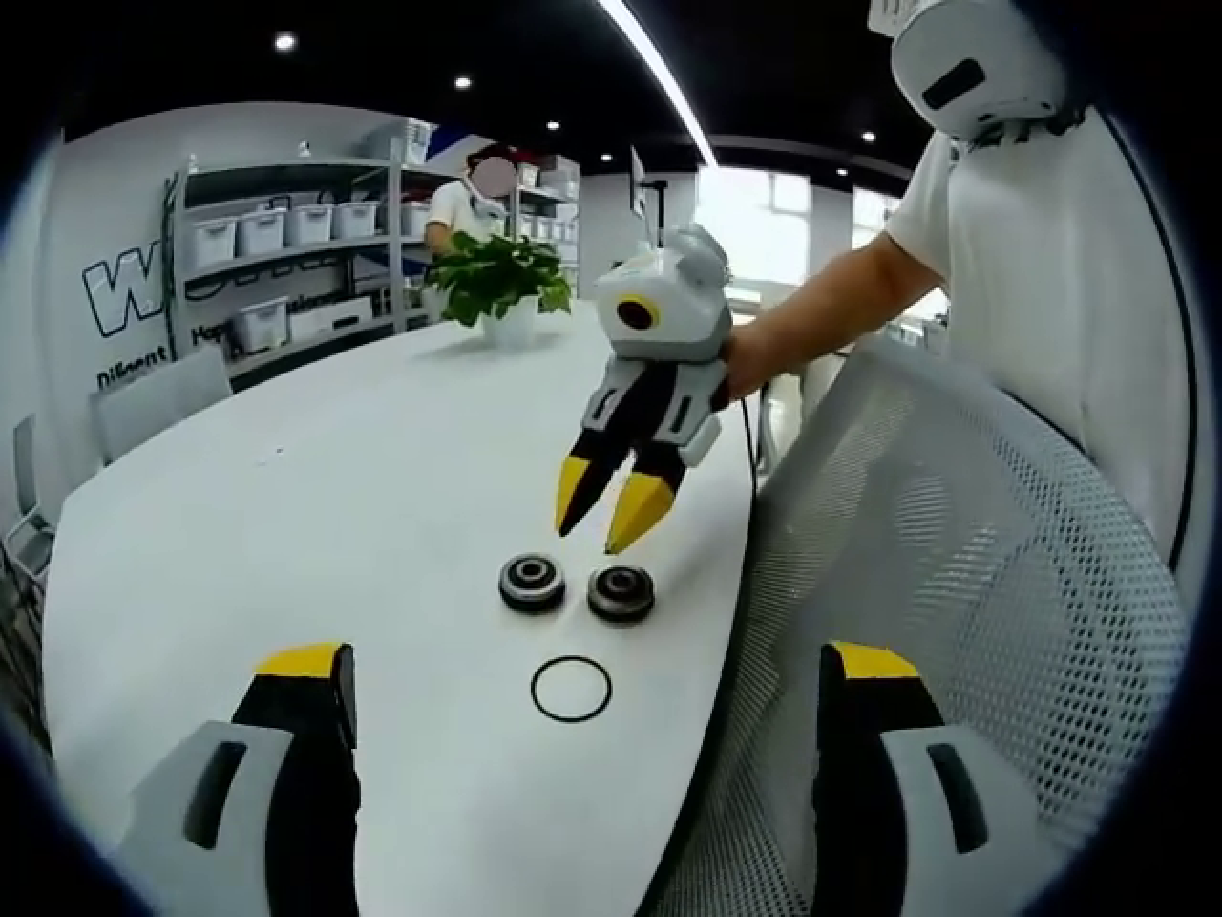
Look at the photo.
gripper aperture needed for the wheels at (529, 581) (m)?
0.042 m.

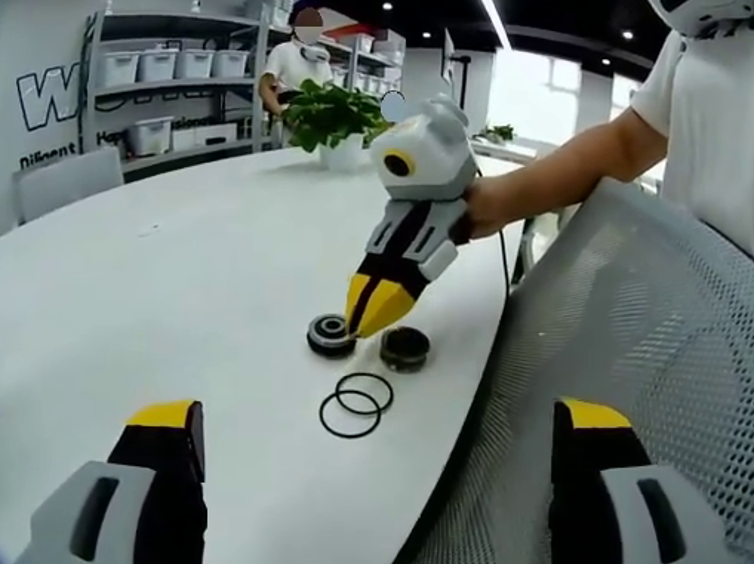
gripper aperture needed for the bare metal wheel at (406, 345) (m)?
0.040 m.

